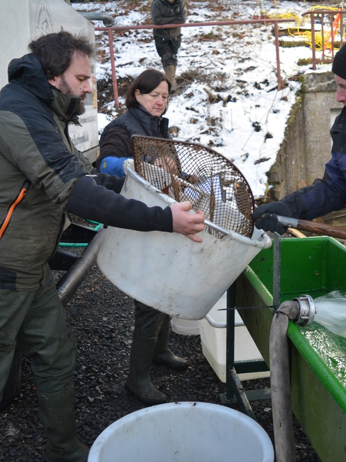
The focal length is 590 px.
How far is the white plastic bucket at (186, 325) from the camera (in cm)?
438.7
